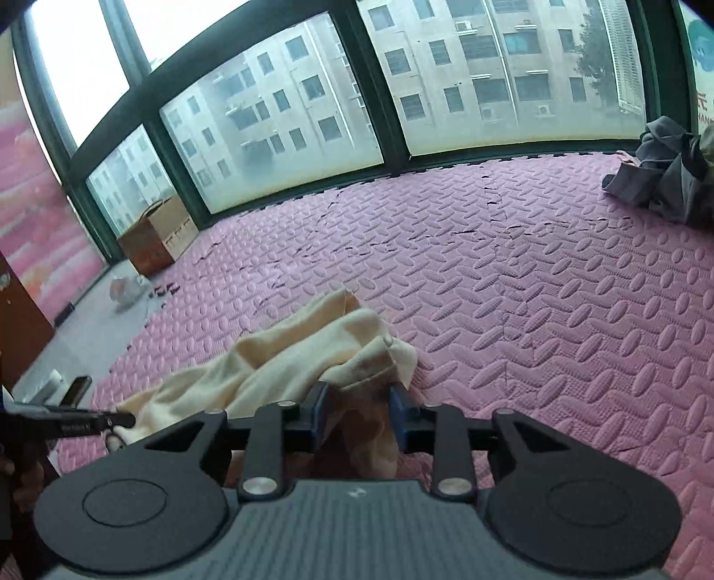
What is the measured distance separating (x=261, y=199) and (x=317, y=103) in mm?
293

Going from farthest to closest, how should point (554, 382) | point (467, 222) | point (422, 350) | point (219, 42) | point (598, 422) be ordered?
point (219, 42)
point (467, 222)
point (422, 350)
point (554, 382)
point (598, 422)

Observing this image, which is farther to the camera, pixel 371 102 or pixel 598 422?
pixel 371 102

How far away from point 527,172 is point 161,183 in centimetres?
100.3

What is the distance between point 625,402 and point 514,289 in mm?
152

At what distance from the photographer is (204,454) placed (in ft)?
0.21

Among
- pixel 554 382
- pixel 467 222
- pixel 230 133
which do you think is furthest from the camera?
pixel 230 133

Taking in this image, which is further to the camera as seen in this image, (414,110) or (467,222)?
(414,110)

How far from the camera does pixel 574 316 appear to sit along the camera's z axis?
0.23 m

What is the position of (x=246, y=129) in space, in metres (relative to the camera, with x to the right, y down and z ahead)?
(-0.272, -0.444, 0.703)

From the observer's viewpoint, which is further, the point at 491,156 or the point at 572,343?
the point at 491,156

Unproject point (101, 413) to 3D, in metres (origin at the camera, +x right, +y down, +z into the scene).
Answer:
(-0.260, 0.107, 0.250)

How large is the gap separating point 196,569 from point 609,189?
1.684 feet

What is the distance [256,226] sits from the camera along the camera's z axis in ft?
2.19

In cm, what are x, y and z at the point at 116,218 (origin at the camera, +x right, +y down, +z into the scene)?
(-96.3, -36.4, 104.0)

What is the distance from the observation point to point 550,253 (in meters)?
0.30

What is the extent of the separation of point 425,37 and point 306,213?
0.43 meters

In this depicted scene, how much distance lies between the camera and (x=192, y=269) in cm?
63.3

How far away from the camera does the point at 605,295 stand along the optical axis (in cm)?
23.3

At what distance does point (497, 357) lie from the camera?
0.772 ft

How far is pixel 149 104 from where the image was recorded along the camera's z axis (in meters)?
0.66

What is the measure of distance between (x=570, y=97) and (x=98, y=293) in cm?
148.1

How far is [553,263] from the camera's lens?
290 mm
